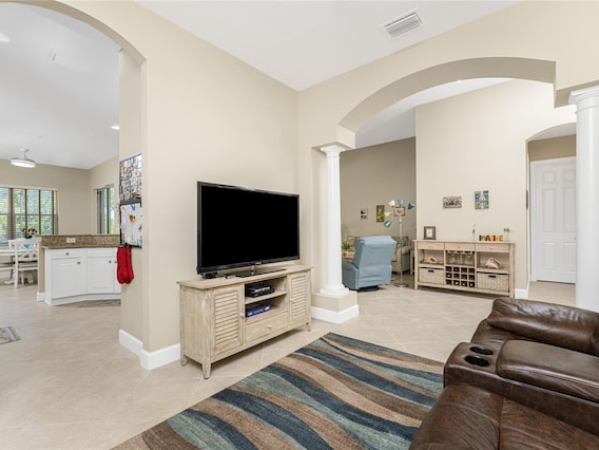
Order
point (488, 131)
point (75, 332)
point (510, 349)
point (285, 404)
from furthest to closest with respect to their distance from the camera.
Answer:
1. point (488, 131)
2. point (75, 332)
3. point (285, 404)
4. point (510, 349)

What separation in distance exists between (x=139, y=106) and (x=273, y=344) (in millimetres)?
2567

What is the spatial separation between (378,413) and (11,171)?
34.6ft

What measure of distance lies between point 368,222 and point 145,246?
6485 millimetres

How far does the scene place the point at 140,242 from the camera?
2.62 m

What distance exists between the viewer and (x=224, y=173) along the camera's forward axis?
9.88ft

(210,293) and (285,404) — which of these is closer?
(285,404)

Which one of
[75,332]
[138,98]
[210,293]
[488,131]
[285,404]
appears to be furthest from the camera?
[488,131]

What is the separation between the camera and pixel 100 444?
1584 millimetres

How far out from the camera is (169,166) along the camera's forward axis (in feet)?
8.44

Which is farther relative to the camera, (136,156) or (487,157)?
(487,157)

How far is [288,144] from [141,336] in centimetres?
264

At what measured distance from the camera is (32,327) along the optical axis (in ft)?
11.4

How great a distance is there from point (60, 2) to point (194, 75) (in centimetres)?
101

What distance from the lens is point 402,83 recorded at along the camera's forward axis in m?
3.07

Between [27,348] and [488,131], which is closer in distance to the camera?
[27,348]

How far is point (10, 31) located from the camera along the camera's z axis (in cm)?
292

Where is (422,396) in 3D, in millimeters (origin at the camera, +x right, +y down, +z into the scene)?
(821, 1141, 1926)

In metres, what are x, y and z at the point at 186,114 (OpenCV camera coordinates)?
(-1.03, -1.01, 2.71)

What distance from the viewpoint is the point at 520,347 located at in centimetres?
132

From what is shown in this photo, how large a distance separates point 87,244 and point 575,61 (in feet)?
21.0

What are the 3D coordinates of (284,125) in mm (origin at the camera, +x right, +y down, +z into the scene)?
(-187, -1261, 3712)

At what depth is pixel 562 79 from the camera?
85.0 inches
